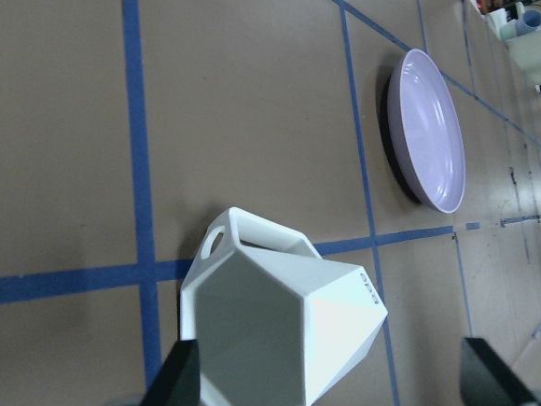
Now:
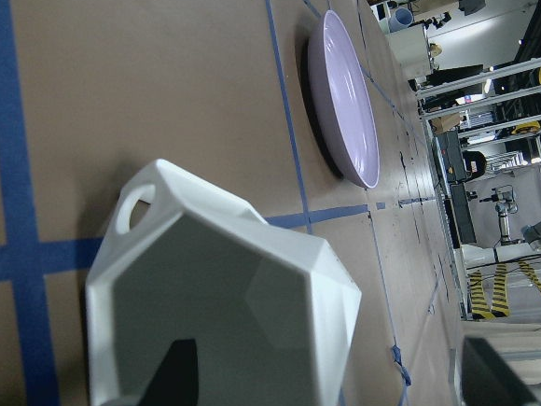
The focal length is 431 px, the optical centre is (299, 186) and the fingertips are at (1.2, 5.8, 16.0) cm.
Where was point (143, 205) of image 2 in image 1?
[221, 238]
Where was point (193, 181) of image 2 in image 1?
[256, 221]
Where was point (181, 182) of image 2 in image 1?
[244, 224]
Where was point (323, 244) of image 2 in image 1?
[353, 271]
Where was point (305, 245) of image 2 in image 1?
[326, 274]
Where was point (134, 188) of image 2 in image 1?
[215, 227]
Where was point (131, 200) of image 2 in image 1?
[213, 234]
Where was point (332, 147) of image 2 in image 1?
[407, 177]
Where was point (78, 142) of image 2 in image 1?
[182, 197]
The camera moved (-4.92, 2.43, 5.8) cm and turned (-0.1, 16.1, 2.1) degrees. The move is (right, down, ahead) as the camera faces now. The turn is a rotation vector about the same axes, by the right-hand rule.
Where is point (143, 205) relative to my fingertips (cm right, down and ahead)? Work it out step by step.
Match in image 1: (221, 238)
Lens distortion: small
With the camera's turn undone = (221, 238) rotated by (0.1, -16.1, -2.1) degrees = (88, 248)
Parallax in x = 88 − 143 = -55 px
Pixels from centre = 88 − 299 = -211 px
Depth = (focal length × move right − pixels from centre × move ahead) / parallax = (431 × (-4.92) − (-211) × 5.8) / (-55) = (-2120.52 − (-1223.8)) / (-55) = -896.72 / (-55) = 16.3 cm
Right of the camera = (x − centre x) × depth / focal length = (143 − 299) × 16.3 / 431 = -5.9 cm
Down from the camera = (y − centre y) × depth / focal length = (205 − 186) × 16.3 / 431 = 0.7 cm
From the fingertips = (right, down, depth) − fingertips = (-5.9, 0.7, 16.3) − (1.2, 5.8, 16.0) = (-7.1, -5.1, 0.3) cm
If I closed now, would that point be between the fingertips? no
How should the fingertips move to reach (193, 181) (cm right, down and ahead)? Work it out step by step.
Match in image 1: (256, 221)
Lens distortion: small
With the camera's turn undone = (256, 221) rotated by (0.1, -16.1, -2.1) degrees = (128, 227)
Parallax in x = 128 − 193 = -65 px
Pixels from centre = 128 − 299 = -171 px
Depth = (focal length × move right − pixels from centre × move ahead) / parallax = (431 × (-4.92) − (-171) × 5.8) / (-65) = (-2120.52 − (-991.8)) / (-65) = -1128.72 / (-65) = 17.4 cm
Right of the camera = (x − centre x) × depth / focal length = (193 − 299) × 17.4 / 431 = -4.3 cm
Down from the camera = (y − centre y) × depth / focal length = (181 − 186) × 17.4 / 431 = -0.2 cm
From the fingertips = (right, down, depth) − fingertips = (-4.3, -0.2, 17.4) − (1.2, 5.8, 16.0) = (-5.5, -6.0, 1.4) cm
If I closed now, would that point be between the fingertips? no
